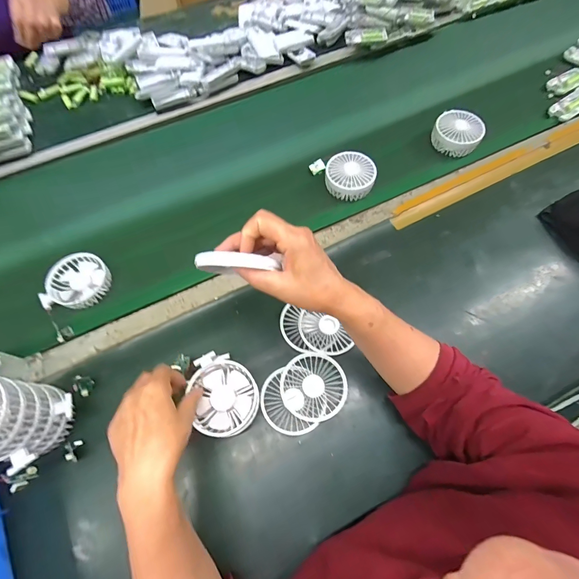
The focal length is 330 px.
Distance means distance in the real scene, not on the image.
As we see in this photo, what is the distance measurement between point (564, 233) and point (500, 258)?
108 millimetres

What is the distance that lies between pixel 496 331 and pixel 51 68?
1.078 m

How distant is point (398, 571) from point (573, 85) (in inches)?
33.24

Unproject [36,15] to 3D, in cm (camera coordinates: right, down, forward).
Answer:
(-48.8, -52.8, 63.2)

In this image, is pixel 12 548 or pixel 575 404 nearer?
pixel 12 548

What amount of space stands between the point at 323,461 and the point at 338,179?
1.441ft

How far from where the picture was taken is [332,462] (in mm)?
420

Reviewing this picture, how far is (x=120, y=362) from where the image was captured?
19.00 inches

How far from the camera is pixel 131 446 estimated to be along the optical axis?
318 mm

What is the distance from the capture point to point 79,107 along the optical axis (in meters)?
0.712

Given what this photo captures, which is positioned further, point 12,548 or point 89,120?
point 89,120

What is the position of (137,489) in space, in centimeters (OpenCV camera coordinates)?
(-13.8, 18.2, 30.0)

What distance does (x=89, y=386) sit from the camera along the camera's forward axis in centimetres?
45.8

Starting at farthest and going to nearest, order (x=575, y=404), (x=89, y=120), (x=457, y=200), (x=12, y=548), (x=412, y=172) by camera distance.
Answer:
1. (x=89, y=120)
2. (x=412, y=172)
3. (x=457, y=200)
4. (x=575, y=404)
5. (x=12, y=548)

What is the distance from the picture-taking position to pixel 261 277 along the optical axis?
316 millimetres

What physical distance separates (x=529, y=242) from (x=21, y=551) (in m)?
0.826

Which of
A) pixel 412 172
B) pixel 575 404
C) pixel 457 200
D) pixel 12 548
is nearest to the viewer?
pixel 12 548

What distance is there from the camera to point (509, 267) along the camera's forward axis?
0.529 meters

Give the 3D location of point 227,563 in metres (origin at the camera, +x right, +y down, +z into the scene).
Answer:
(-0.074, 0.324, 0.389)

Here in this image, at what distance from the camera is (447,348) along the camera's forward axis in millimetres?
380

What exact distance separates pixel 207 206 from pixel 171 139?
0.149 metres

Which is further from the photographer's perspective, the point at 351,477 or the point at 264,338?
the point at 264,338

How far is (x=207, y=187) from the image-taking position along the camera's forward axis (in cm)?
71.8
